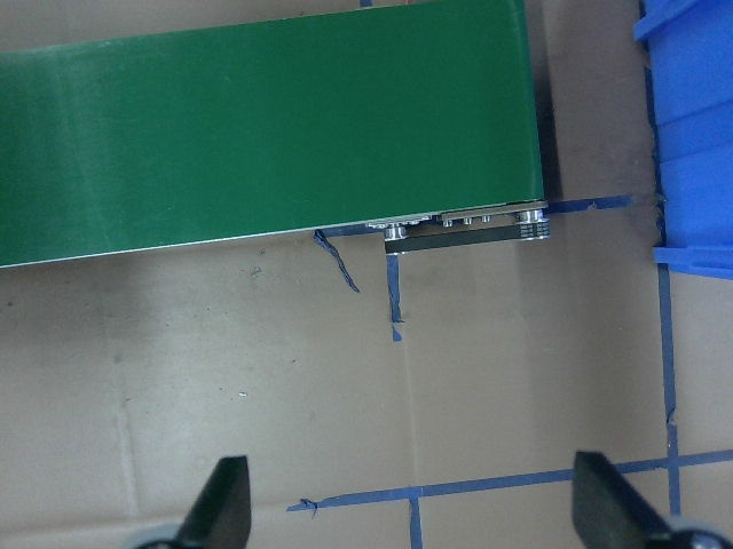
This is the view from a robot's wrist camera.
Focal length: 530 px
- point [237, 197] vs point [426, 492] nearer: point [237, 197]
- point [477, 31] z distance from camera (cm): 38.1
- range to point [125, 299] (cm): 45.5
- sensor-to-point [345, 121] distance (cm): 38.2
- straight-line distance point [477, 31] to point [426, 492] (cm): 38.1
